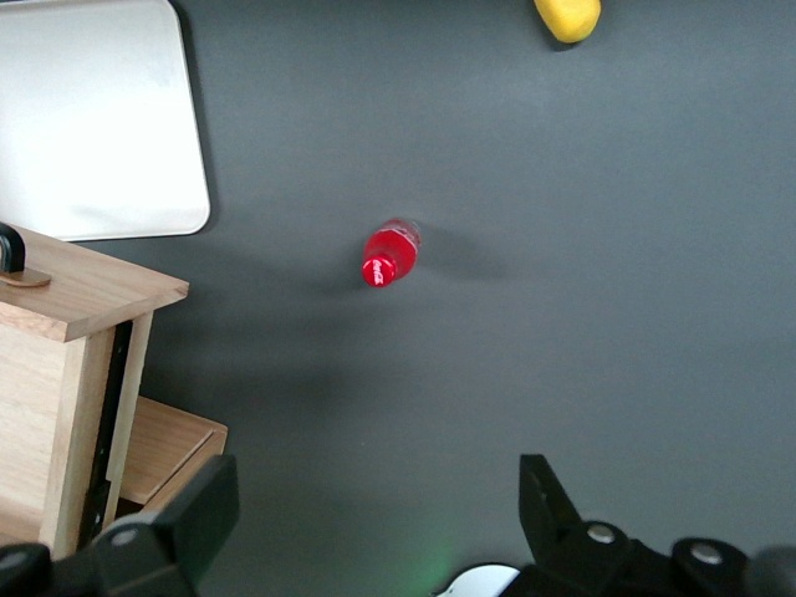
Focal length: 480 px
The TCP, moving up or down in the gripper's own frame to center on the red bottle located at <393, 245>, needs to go 0.07 m up.
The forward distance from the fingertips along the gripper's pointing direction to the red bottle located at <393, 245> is 0.29 m.
